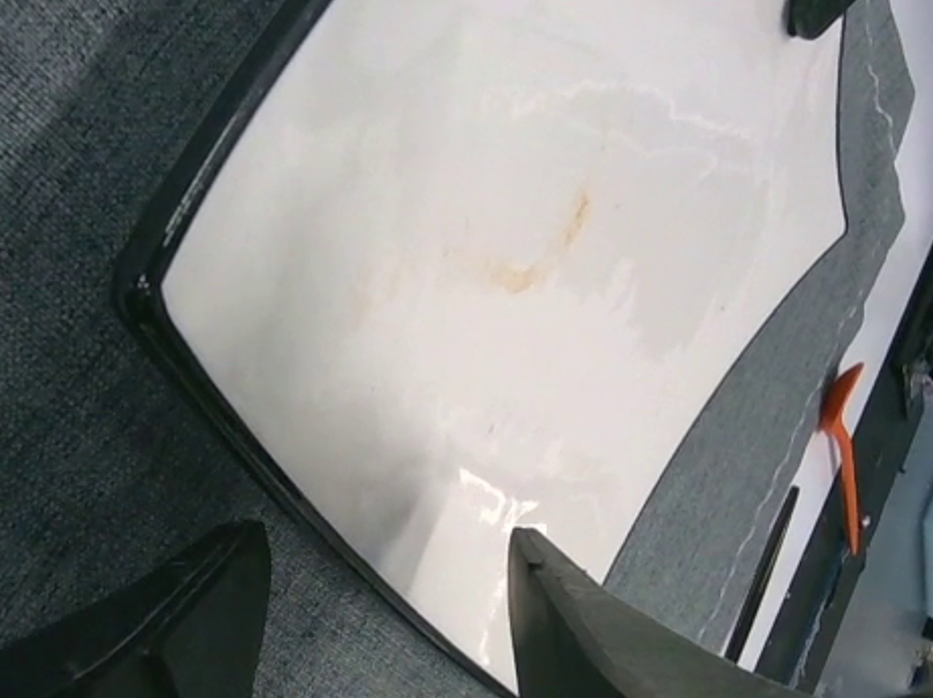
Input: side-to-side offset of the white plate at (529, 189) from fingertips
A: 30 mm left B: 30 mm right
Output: B
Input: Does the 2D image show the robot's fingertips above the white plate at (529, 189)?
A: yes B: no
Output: B
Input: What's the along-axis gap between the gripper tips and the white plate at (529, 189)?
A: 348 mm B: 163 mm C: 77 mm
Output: C
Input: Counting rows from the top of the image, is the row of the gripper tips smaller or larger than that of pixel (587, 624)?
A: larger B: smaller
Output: B
